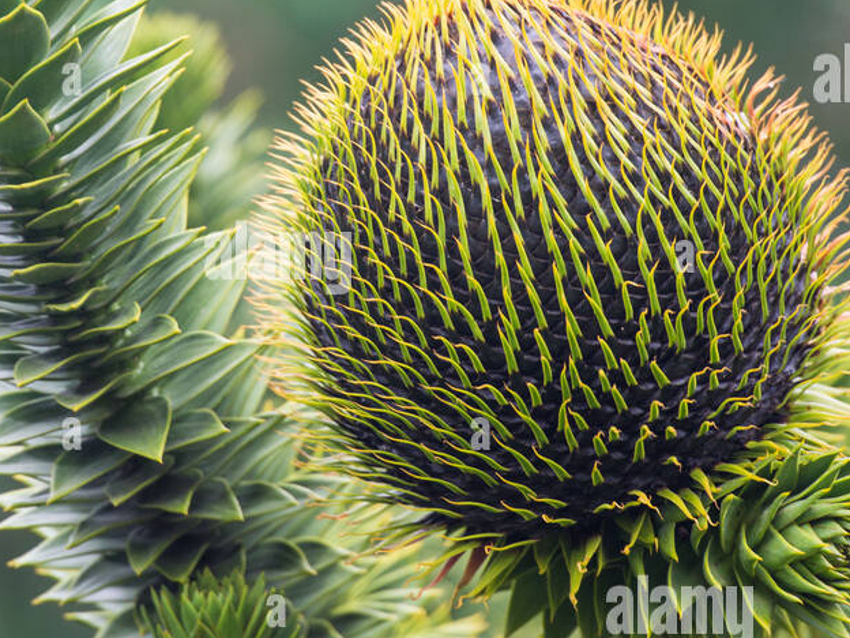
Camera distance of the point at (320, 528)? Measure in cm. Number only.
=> 41.6
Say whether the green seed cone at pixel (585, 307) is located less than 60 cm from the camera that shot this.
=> Yes
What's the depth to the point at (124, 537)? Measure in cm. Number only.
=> 39.9
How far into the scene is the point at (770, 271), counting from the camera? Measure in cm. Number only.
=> 36.2
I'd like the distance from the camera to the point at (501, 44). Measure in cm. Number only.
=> 36.3
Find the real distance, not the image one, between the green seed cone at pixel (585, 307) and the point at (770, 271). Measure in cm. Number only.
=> 5.3
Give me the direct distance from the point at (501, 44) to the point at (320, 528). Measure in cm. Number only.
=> 14.5
